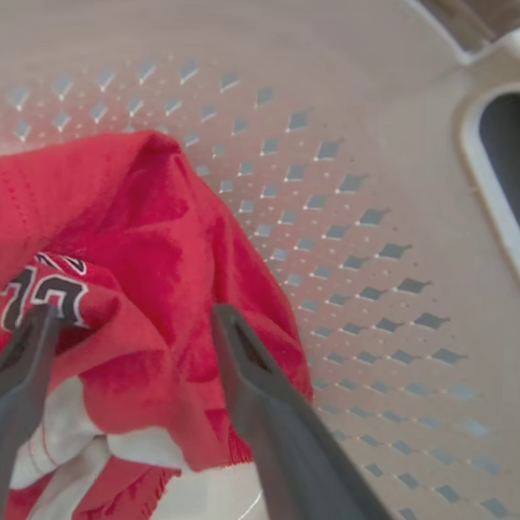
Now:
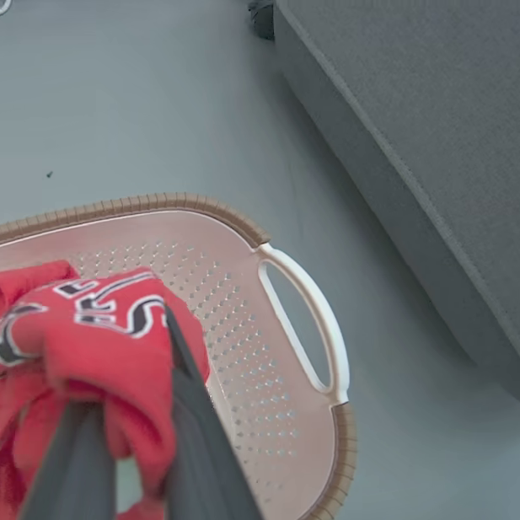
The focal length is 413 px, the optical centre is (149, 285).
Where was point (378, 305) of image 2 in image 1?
hidden
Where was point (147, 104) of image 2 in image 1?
out of view
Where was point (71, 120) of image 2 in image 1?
out of view
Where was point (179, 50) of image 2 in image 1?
out of view
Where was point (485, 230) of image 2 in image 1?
out of view
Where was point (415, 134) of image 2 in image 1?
out of view
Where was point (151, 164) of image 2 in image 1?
out of view
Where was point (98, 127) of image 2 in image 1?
out of view
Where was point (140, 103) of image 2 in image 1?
out of view
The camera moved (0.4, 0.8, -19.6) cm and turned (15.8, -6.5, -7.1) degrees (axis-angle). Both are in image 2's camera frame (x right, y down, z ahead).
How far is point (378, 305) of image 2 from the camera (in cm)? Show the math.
In image 1: hidden, so can't triangulate
Depth by eye ≈ 46.2 cm
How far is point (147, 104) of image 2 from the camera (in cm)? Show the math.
In image 1: out of view, so can't triangulate
Depth by eye ≈ 52.1 cm
